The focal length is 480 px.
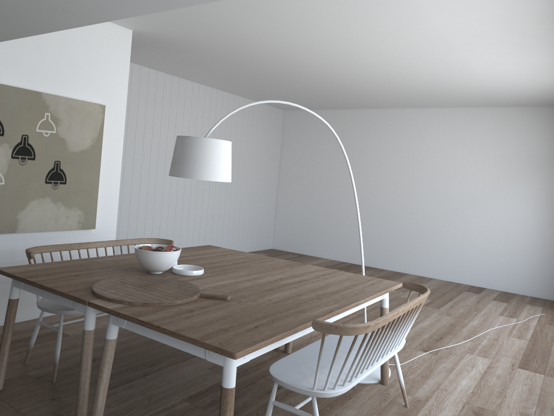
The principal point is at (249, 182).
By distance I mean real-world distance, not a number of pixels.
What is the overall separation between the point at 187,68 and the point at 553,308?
594 cm

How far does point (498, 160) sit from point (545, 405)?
4839mm

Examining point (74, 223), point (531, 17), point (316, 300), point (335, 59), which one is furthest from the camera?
point (335, 59)

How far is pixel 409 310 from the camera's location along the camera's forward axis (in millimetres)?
2713

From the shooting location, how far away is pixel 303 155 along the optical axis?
945 cm

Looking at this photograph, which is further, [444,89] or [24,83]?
[444,89]

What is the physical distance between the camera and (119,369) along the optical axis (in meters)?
3.39

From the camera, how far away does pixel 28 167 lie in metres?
4.09

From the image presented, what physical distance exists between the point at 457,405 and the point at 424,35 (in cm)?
306

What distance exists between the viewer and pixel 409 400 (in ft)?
10.8

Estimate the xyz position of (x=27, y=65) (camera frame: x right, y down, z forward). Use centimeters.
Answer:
(-190, -99, 408)

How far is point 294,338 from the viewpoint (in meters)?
2.38

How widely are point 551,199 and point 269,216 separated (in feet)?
15.8

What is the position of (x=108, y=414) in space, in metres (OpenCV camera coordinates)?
(-0.81, 1.34, 2.77)

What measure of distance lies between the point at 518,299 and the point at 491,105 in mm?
2938

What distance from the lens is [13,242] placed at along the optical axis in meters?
4.10

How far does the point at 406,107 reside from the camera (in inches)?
325

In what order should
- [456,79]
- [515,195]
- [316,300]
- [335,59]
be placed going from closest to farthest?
[316,300]
[335,59]
[456,79]
[515,195]

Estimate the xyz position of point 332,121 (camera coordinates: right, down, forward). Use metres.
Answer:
(1.59, -1.16, 9.11)

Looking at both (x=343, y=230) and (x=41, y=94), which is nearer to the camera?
(x=41, y=94)

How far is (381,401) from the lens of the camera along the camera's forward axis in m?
3.23

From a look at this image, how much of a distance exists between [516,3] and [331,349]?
109 inches

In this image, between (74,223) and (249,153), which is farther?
(249,153)
